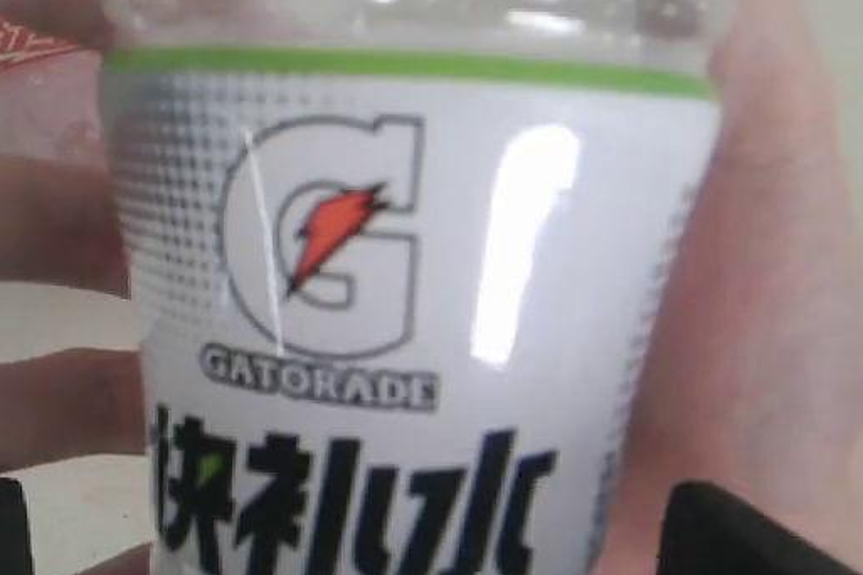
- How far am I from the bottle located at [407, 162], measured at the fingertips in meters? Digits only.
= 0.065
